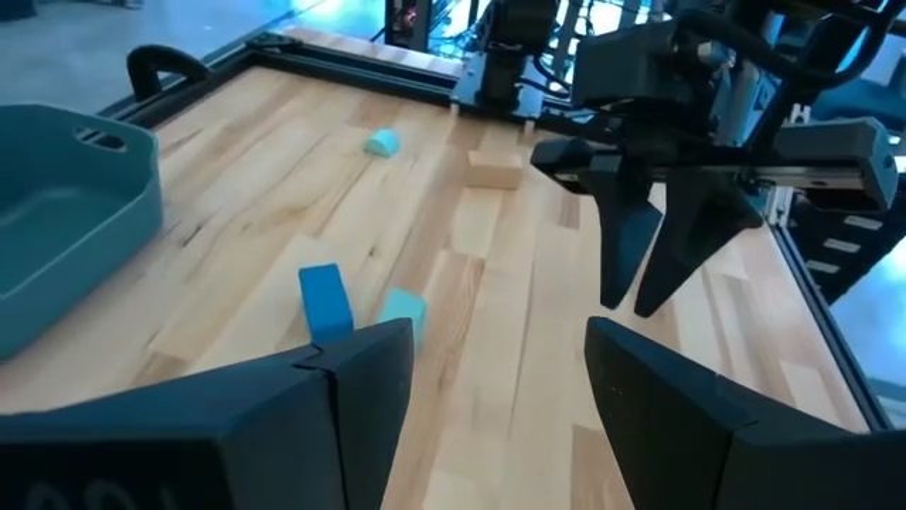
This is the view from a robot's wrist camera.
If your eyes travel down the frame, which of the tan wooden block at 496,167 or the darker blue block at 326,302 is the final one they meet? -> the darker blue block
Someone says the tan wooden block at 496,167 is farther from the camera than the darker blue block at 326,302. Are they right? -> yes
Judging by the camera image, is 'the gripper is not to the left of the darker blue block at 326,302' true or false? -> true
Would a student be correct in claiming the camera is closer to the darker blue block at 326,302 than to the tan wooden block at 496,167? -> yes
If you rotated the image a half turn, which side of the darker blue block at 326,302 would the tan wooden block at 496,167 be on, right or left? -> left
